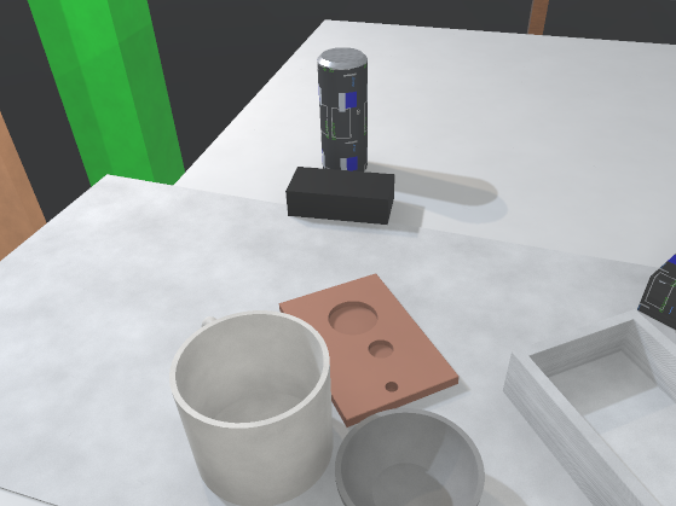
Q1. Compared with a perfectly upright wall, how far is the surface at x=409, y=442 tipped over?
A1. approximately 46 degrees

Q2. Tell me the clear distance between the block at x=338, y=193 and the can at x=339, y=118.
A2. approximately 3.3 cm

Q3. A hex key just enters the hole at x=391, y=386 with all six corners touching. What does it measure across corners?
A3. approximately 1.0 cm

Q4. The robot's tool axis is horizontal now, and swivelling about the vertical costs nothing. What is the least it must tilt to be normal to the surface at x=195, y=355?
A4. approximately 0 degrees

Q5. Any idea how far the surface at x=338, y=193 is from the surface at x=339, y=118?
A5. approximately 9.3 cm

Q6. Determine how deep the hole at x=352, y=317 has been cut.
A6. approximately 0.6 cm

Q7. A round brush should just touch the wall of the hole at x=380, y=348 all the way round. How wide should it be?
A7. approximately 2.1 cm

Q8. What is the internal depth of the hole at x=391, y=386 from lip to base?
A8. approximately 0.8 cm

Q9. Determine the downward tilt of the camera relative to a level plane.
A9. approximately 37 degrees

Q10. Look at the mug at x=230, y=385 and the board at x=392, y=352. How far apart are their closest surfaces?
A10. approximately 1.0 cm

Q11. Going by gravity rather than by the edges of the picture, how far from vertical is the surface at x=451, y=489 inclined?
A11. approximately 53 degrees

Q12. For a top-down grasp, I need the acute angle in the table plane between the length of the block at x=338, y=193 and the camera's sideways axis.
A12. approximately 11 degrees

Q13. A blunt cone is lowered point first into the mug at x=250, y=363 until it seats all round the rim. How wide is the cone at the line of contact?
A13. approximately 9.0 cm

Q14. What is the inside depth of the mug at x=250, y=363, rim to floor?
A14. approximately 8.1 cm

